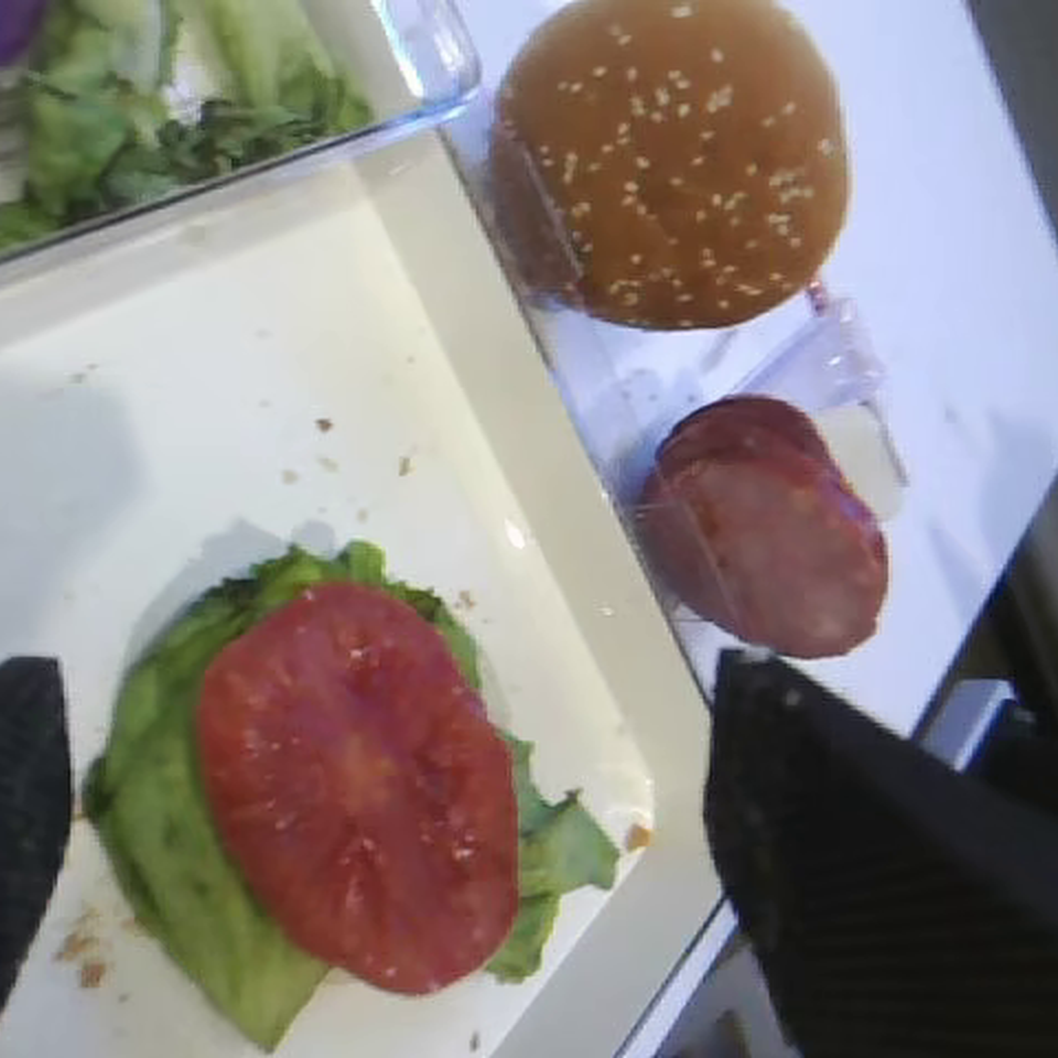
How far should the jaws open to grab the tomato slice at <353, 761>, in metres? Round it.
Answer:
0.06 metres
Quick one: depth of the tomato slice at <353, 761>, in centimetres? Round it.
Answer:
21 centimetres
